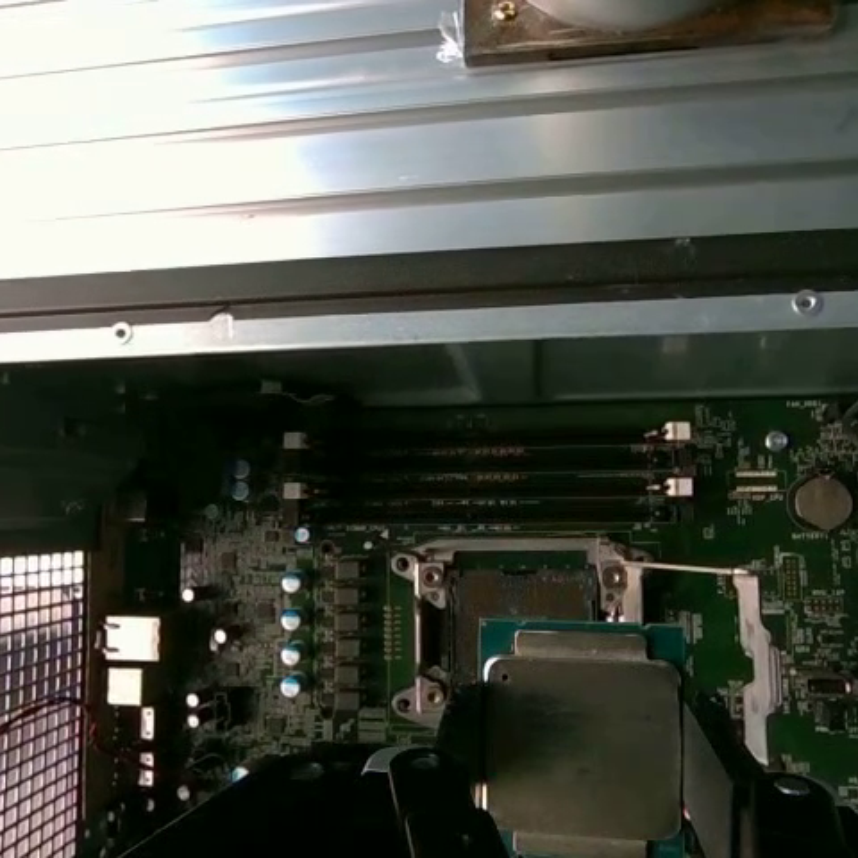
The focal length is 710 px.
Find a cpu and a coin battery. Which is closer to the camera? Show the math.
Cpu: pixel (583, 724), depth: about 14.5 cm
Coin battery: pixel (824, 503), depth: about 25.9 cm
Comparison: 14.5 < 25.9
Closer to the camera: cpu
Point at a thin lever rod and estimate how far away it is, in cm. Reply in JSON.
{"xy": [681, 569], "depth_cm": 26.9}
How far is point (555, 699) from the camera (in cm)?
14.7
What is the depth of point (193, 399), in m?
0.269
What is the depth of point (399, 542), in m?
0.286
